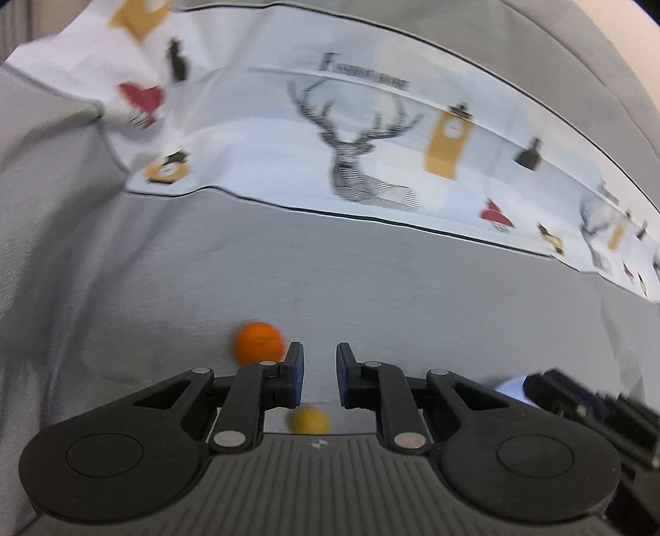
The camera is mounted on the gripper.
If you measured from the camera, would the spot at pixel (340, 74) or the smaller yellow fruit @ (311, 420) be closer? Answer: the smaller yellow fruit @ (311, 420)
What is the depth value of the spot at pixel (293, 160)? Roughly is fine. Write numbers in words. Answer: thirty-eight centimetres
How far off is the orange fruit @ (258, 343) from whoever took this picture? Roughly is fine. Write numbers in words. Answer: twenty-two centimetres
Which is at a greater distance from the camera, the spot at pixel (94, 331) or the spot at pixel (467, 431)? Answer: the spot at pixel (94, 331)
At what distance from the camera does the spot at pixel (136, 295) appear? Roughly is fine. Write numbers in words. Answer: twenty-three centimetres
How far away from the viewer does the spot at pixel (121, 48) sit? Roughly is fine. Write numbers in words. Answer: nineteen centimetres
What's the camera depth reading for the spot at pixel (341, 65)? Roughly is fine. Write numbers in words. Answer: thirty-four centimetres
